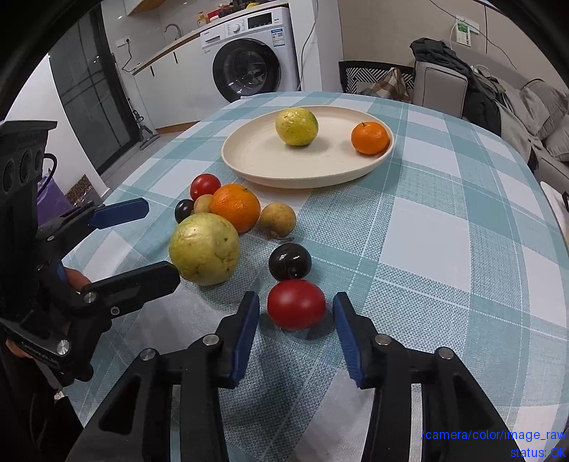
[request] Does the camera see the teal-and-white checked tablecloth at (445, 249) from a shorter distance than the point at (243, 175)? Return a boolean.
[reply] true
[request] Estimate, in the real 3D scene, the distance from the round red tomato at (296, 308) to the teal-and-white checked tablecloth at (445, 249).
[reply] about 124 millimetres
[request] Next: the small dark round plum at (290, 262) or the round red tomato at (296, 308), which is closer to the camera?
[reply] the round red tomato
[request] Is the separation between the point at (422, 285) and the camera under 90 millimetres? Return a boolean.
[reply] false
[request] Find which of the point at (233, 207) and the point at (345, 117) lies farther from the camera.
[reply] the point at (345, 117)
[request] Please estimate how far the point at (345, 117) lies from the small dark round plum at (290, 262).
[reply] about 243 millimetres
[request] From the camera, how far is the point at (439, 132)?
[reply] about 260 millimetres
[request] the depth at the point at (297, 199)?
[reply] about 192 millimetres
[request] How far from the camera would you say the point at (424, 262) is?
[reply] about 138 millimetres
